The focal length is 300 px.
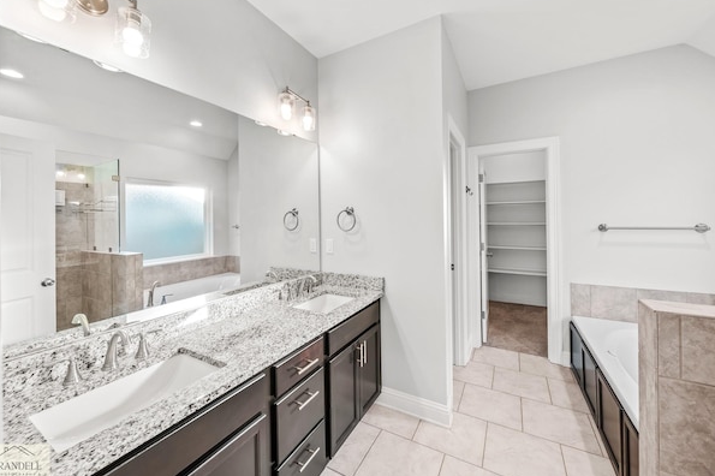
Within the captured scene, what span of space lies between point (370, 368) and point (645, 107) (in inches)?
124

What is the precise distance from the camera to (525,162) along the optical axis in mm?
4421

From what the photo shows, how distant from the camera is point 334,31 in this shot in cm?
218

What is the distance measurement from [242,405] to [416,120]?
6.39ft

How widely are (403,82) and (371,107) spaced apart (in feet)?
0.93

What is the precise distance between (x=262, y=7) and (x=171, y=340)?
6.83 ft

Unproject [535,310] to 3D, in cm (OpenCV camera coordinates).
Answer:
(266, 109, 440)

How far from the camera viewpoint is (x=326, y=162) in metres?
2.46

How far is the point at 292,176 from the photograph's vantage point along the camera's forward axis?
92.9 inches

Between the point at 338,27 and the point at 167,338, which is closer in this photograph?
the point at 167,338

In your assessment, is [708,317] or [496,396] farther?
[496,396]

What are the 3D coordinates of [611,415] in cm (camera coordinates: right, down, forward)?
(148, 103, 172)

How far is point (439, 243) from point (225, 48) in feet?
5.90

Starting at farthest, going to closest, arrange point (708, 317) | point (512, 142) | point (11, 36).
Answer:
point (512, 142) > point (11, 36) > point (708, 317)

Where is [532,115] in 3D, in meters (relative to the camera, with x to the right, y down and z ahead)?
(1.73, -1.21, 2.91)

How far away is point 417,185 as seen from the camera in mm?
2093

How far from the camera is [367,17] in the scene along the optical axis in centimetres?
203

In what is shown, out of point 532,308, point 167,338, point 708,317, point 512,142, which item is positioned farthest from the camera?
point 532,308

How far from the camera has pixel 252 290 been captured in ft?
6.32

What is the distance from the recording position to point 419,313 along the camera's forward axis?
2113mm

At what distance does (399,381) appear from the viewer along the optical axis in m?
2.20

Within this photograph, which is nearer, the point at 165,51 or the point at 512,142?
the point at 165,51

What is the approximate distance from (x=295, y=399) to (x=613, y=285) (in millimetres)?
2905
